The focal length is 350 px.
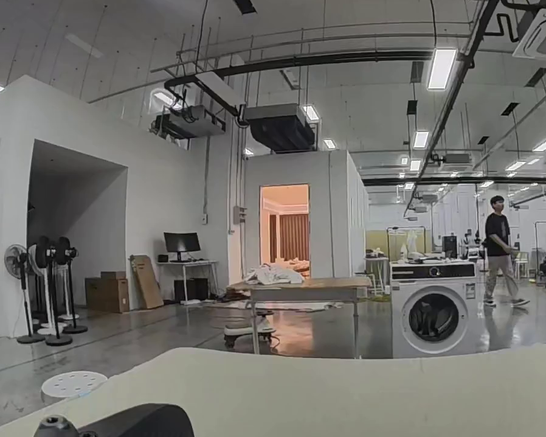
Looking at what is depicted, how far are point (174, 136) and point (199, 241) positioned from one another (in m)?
2.281

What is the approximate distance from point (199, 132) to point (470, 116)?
702.3 cm

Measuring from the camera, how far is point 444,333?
2.099 meters

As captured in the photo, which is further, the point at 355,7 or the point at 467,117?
the point at 467,117

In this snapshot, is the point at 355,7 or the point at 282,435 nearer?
the point at 282,435

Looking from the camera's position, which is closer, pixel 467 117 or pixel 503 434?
pixel 503 434

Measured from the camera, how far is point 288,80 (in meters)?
8.384

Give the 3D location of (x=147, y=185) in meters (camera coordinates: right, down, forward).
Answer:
(-2.325, -0.593, 6.193)

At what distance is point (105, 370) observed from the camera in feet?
8.611

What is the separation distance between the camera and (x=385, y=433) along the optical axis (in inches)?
24.16

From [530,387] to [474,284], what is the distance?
149.6cm

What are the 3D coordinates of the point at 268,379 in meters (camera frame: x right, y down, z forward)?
(-0.036, 0.495, 1.012)

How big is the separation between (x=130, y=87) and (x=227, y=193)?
13.551 ft

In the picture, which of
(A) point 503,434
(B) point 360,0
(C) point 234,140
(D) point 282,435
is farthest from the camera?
(C) point 234,140

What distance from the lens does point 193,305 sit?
616.8 cm

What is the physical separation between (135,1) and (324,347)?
658.9cm

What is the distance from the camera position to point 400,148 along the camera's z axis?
8918 millimetres

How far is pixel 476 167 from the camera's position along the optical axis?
7798mm

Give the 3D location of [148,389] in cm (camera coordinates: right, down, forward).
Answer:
(-40.5, 49.0, 93.5)

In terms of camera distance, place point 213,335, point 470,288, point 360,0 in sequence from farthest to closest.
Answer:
point 360,0 → point 213,335 → point 470,288

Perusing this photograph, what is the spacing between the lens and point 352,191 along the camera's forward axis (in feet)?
25.066

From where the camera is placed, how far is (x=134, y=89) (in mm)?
8174

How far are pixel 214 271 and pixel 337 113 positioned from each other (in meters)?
5.582
